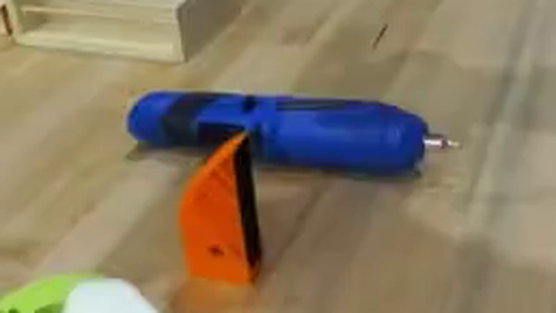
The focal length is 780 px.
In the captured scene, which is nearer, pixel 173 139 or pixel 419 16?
pixel 173 139

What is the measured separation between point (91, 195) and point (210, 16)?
25.1cm

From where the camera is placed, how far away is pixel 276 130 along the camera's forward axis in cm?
50.5

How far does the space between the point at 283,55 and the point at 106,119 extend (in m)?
0.17

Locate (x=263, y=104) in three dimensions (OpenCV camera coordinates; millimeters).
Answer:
(-9, -34, 519)

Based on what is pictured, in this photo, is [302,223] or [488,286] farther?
[302,223]

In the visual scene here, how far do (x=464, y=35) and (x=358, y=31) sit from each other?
92 millimetres

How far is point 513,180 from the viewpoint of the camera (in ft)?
1.62

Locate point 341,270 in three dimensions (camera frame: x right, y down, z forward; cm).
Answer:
(3.5, 6.4, 43.4)

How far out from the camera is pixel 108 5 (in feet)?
2.29

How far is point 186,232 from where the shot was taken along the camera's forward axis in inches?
16.62

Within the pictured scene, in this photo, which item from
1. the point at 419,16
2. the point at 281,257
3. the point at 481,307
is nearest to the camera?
the point at 481,307

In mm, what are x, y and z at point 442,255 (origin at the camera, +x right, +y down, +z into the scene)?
(92, 56, 438)

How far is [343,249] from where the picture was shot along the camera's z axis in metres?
0.45

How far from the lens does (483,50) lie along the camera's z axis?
0.65 m

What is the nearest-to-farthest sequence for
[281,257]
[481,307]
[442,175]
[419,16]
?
[481,307] < [281,257] < [442,175] < [419,16]

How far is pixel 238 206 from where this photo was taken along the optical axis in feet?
1.33

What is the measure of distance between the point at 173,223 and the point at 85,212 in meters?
0.06

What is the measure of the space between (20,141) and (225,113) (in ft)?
0.56

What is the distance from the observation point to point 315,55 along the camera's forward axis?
0.67 meters

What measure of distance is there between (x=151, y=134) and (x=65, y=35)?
23.1 cm

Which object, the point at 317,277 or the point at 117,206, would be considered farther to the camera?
the point at 117,206

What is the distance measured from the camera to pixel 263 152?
20.27 inches
